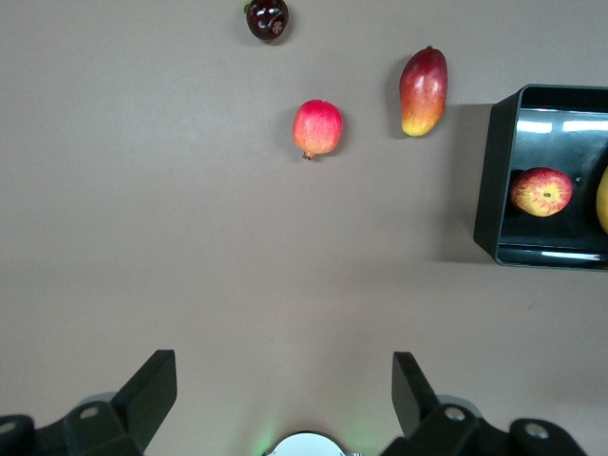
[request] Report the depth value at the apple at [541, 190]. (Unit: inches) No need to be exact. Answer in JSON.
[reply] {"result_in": 21}
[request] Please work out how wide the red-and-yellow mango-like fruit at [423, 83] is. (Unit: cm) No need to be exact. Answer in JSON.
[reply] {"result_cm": 6}
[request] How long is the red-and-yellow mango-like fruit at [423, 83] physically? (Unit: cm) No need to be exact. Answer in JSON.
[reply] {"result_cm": 12}
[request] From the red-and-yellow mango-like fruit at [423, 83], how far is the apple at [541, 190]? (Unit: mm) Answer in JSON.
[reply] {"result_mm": 231}
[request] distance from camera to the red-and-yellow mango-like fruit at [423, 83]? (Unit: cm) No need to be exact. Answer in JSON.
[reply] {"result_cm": 51}
